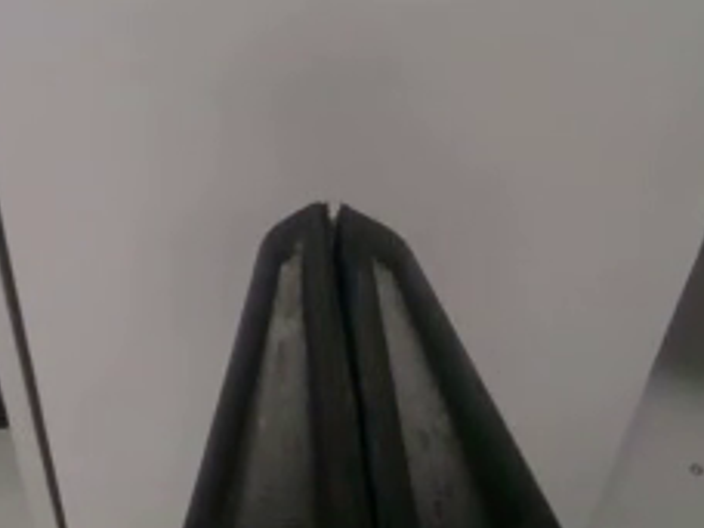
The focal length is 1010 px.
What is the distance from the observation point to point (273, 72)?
277mm

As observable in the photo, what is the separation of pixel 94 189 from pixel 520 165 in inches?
5.10

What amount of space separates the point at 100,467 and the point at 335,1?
0.665ft

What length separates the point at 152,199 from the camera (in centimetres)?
29.7

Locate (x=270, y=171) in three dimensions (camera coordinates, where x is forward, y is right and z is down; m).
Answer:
(0.300, -0.025, -0.027)

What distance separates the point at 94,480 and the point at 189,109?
0.170 meters

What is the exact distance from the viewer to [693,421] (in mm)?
626

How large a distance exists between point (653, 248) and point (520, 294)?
0.153 feet

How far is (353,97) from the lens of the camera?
0.947ft

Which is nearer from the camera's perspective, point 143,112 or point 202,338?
point 143,112

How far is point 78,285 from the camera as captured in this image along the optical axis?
313mm

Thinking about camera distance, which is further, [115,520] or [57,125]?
[115,520]

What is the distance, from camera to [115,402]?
353 mm

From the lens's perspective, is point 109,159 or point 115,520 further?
point 115,520

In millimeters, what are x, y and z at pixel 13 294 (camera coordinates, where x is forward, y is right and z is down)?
(311, -108, 10)

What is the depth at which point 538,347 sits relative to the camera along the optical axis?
0.380m

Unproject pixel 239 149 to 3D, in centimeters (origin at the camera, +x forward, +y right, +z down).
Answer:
(29.3, -3.4, -3.3)

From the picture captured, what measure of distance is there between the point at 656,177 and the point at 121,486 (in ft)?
0.732

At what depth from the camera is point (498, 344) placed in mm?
374

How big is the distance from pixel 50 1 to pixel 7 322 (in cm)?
11.3

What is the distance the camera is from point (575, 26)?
28.9cm
